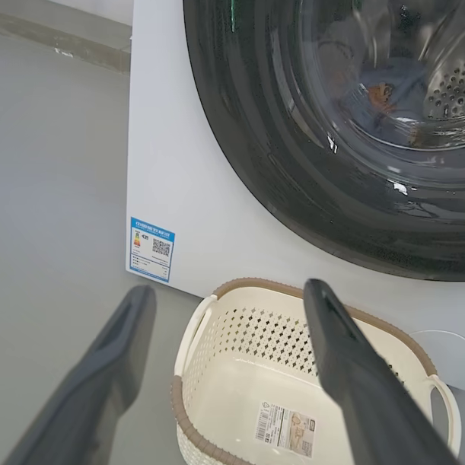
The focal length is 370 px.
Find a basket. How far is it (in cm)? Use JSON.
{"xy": [262, 441], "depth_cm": 44.6}
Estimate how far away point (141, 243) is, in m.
0.531
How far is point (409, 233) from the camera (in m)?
0.370
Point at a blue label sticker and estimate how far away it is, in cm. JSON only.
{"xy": [151, 239], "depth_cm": 51.9}
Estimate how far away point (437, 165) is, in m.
0.369
